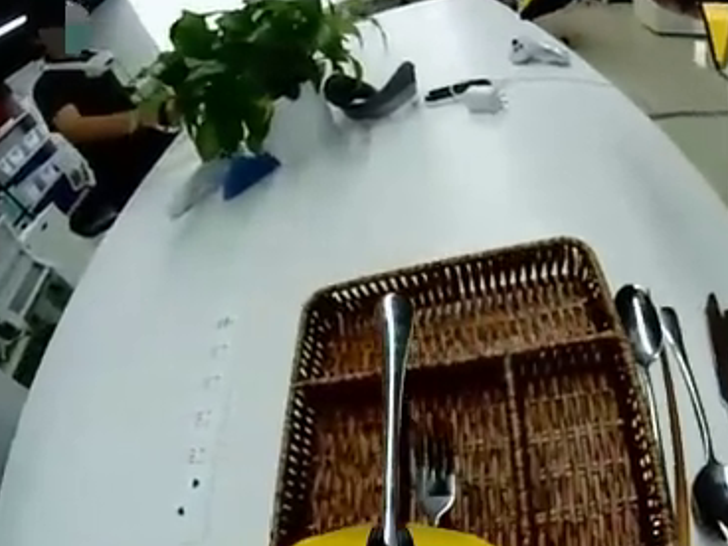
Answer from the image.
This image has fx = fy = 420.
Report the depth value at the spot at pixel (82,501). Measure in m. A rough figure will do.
About 0.39m
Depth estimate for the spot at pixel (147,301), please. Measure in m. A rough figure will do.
About 0.61m
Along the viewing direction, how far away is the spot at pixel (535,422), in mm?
About 266mm
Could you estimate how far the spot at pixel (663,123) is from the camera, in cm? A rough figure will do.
About 153cm
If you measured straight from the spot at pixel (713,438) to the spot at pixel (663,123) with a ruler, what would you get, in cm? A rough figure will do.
About 196cm
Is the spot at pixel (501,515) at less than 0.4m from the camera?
Yes
